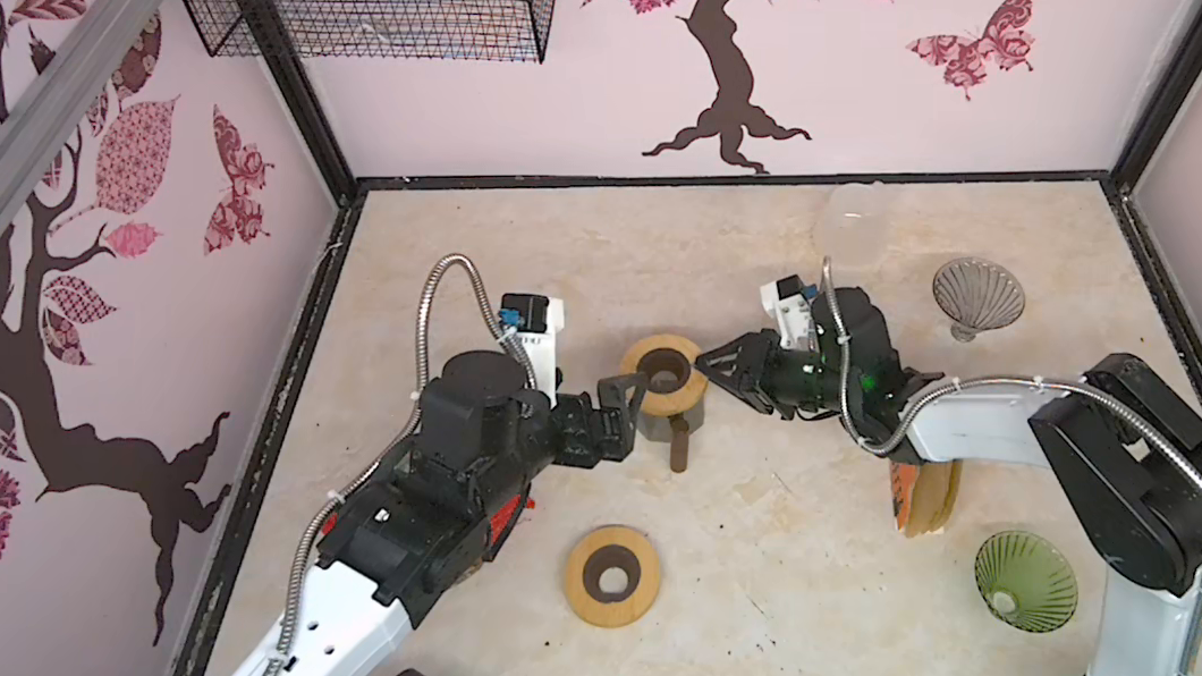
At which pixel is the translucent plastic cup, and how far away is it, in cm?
(856, 221), 115.3 cm
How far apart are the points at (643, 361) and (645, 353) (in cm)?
1.2
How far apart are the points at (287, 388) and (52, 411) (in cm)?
34.9
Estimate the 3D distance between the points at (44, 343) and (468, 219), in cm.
55.4
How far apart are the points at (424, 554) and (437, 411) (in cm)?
8.8
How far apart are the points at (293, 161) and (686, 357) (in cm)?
63.4
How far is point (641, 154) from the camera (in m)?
1.240
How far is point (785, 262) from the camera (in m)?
1.143
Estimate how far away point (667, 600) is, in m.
0.852
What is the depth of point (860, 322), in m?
0.741
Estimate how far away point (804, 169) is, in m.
1.260
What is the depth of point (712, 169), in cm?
125.6
